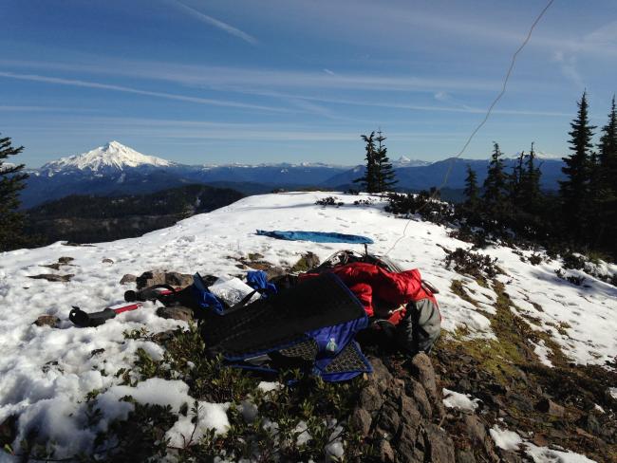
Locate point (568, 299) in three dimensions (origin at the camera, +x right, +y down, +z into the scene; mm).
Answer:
(9201, 2405, 11852)

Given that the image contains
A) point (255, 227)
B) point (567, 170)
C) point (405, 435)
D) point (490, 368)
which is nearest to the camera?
point (405, 435)

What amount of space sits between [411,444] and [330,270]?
3.09m

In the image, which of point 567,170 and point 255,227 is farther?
point 567,170

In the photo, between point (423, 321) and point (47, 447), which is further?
point (423, 321)

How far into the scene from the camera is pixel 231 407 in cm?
364

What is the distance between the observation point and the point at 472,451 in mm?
3824

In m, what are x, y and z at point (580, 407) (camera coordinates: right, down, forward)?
(4.60, 2.98, 5.65)

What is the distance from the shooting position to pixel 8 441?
311 centimetres

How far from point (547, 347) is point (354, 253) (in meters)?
5.28

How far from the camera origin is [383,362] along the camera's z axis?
4.89 metres

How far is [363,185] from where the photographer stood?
2184 inches

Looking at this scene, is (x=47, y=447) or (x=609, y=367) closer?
(x=47, y=447)

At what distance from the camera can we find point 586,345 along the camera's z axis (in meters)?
8.70

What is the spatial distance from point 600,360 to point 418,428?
23.6 ft

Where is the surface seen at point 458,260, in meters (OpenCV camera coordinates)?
(5.68, 1.09, 12.62)

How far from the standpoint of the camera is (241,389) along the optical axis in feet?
12.5

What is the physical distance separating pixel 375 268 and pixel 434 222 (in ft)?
48.0

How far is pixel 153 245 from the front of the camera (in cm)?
1129

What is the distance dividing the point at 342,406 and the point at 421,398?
1.22 metres

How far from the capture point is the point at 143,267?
28.1 feet

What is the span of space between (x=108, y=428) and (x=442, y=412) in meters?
3.84

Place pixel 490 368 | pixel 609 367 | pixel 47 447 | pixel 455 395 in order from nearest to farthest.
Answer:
pixel 47 447 → pixel 455 395 → pixel 490 368 → pixel 609 367
